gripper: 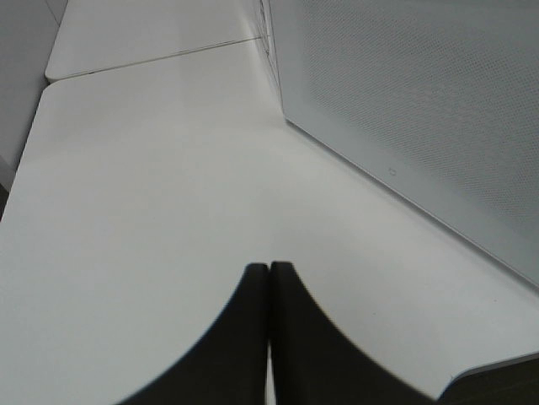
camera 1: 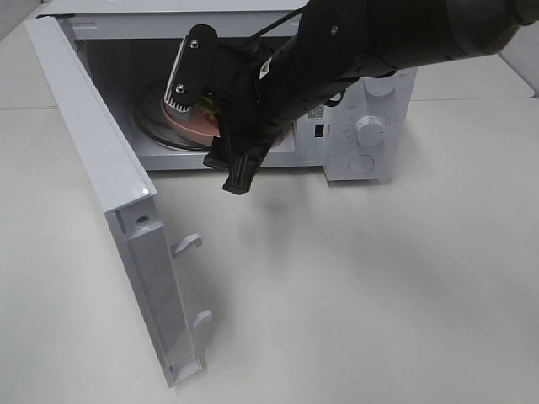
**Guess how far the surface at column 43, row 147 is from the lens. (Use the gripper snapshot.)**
approx. 23.5 inches

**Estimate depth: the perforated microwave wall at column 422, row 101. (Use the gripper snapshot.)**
approx. 13.1 inches

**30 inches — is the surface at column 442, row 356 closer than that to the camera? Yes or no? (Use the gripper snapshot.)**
yes

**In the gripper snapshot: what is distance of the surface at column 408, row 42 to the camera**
approx. 12.4 inches

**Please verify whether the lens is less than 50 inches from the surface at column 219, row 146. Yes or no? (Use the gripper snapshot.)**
yes

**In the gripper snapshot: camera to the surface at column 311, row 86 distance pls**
approx. 17.8 inches

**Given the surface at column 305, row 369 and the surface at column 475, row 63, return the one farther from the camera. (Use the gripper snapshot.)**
the surface at column 475, row 63

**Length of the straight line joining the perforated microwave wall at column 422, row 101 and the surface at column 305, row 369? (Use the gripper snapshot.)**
approx. 12.0 inches

